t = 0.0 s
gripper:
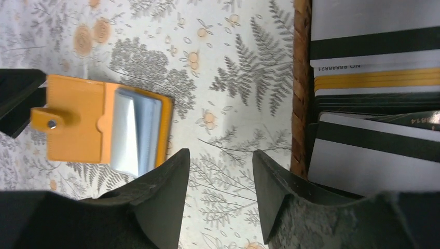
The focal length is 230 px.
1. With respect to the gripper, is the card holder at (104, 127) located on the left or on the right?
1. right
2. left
2
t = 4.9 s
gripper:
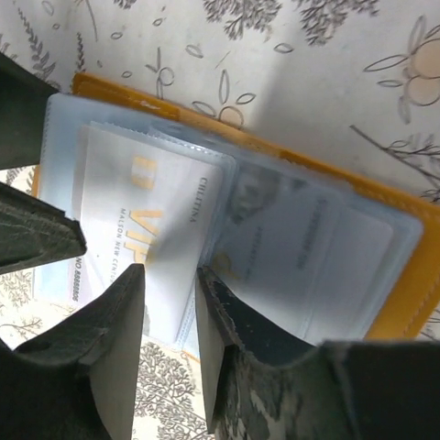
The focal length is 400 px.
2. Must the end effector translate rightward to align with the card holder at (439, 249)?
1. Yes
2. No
1
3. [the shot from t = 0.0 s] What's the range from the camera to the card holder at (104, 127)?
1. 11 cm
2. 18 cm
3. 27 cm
3
